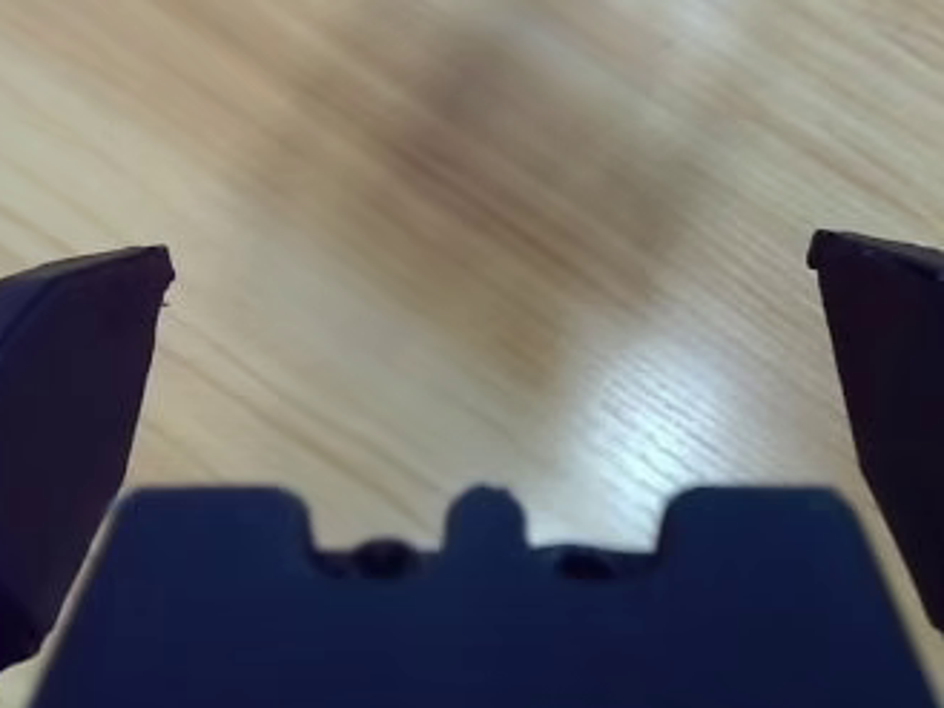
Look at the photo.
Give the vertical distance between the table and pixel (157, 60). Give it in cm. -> Around 0.0 centimeters
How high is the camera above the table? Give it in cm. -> Around 24.2 centimeters
